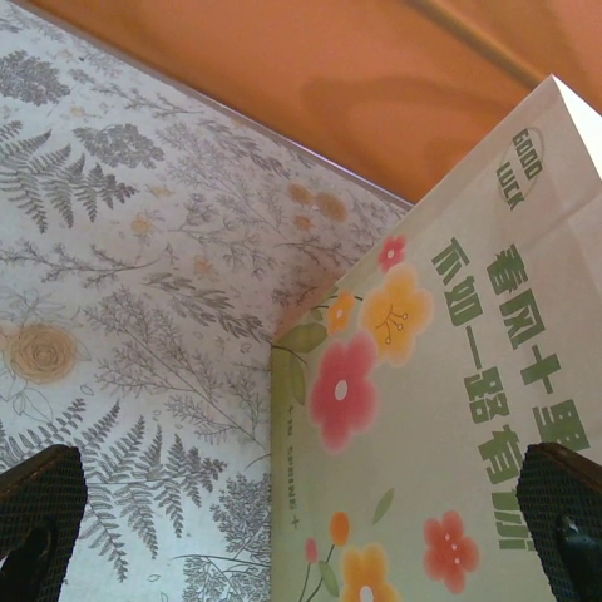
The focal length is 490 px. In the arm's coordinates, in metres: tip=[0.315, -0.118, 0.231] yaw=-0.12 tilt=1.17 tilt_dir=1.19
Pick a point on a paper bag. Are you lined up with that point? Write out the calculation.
Paper bag: at (521, 314)
Where the gripper would land if lowered straight down: (77, 584)
Offset right in the image ≈ 0.102 m
Offset up in the image ≈ 0.077 m
Image right, in the arm's axes = (cos(yaw), sin(yaw)) = (cos(-0.12), sin(-0.12)) = (0.993, -0.120)
Image up, in the arm's axes = (-sin(yaw), cos(yaw)) = (0.120, 0.993)
Move = offset right × image right + offset up × image up = 0.102 × (0.993, -0.120) + 0.077 × (0.120, 0.993) = (0.111, 0.064) m
Target = tip + move = (0.315, -0.118) + (0.111, 0.064) = (0.426, -0.054) m
Length of the move = √(0.111² + 0.064²) = 0.128 m
Lined up (within 0.02 m)? 0.128 ≥ 0.02, so no
